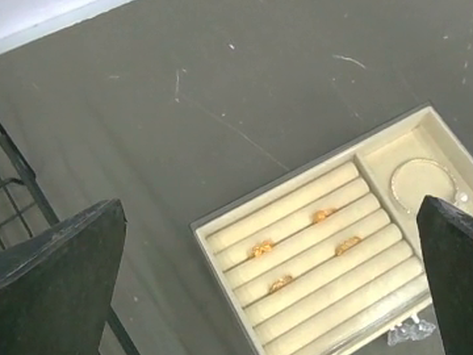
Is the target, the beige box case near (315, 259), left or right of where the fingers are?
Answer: right
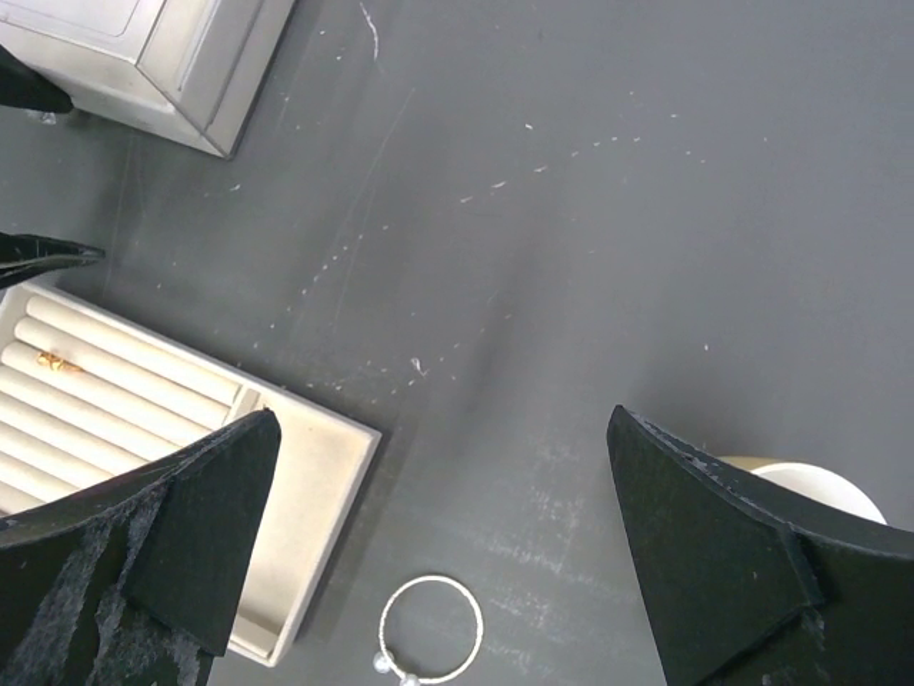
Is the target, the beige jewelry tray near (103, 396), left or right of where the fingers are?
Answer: left
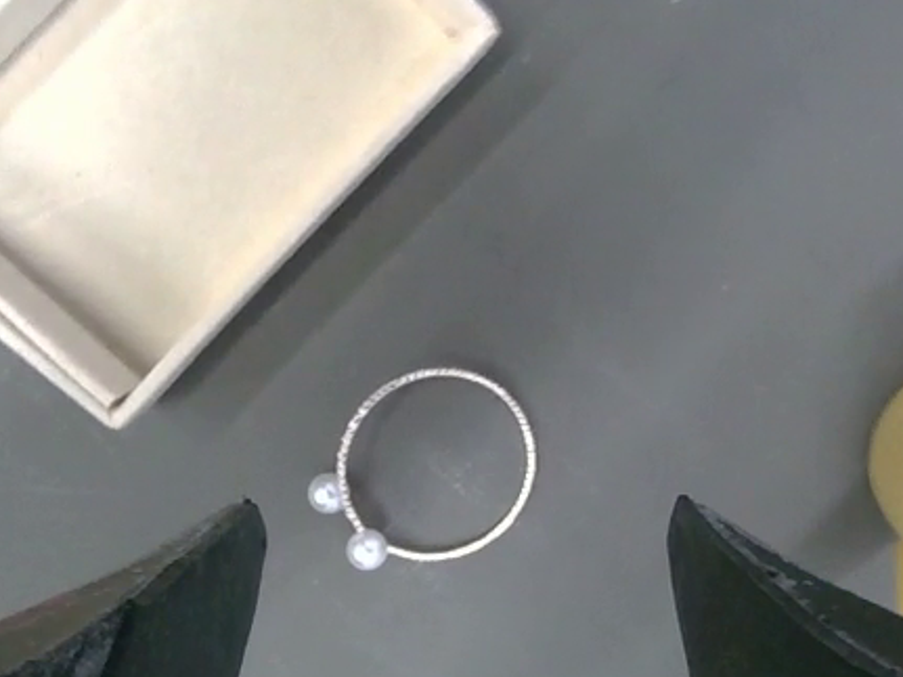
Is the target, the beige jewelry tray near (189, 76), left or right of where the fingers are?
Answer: left
